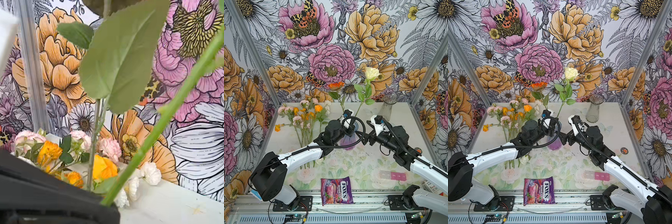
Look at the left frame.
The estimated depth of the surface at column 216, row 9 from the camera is 0.514 meters.
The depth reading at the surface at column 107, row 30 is 0.217 meters.
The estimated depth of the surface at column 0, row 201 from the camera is 0.107 meters.
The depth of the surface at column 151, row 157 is 0.674 meters.
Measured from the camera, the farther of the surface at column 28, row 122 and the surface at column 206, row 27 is the surface at column 28, row 122.
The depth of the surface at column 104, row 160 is 0.580 meters.
